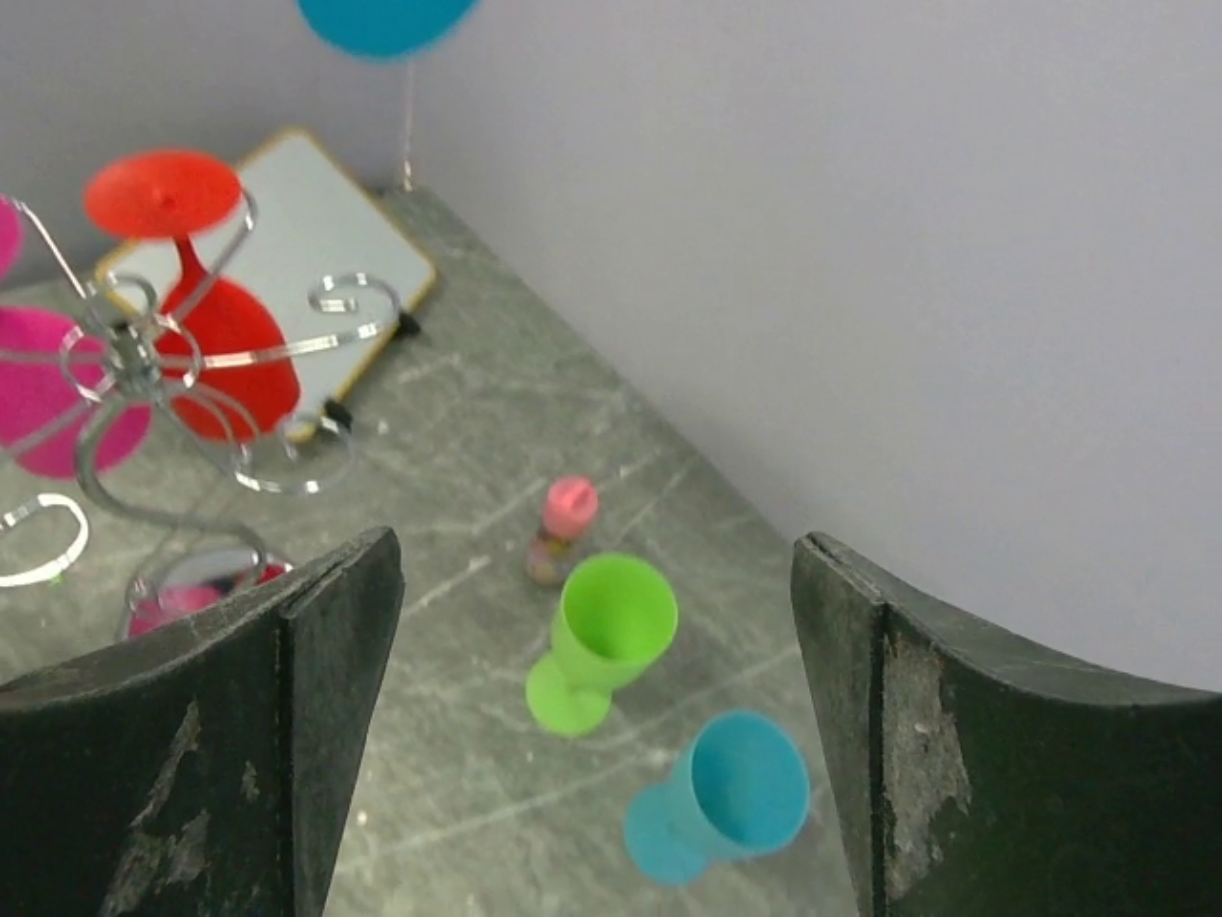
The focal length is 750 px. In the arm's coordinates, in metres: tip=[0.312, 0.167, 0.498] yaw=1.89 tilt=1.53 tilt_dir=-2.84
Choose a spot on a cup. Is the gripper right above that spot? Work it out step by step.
Cup: at (617, 616)
Spot straight below the gripper: (436, 883)
Gap right in the image: about 0.104 m
Gap up in the image: about 0.171 m
Image right, in the arm's axes = (cos(yaw), sin(yaw)) = (cos(1.89), sin(1.89)) = (-0.314, 0.949)
Image up, in the arm's axes = (-sin(yaw), cos(yaw)) = (-0.949, -0.314)
Move = gap right * image right + gap up * image up = 0.104 * (-0.314, 0.949) + 0.171 * (-0.949, -0.314) = (-0.195, 0.045) m
New position = tip + move = (0.312, 0.167) + (-0.195, 0.045) = (0.117, 0.212) m
Length of the move = sqrt((-0.195)^2 + 0.045^2) = 0.200 m
Lined up (within 0.02 m)? 0.200 >= 0.02, so no
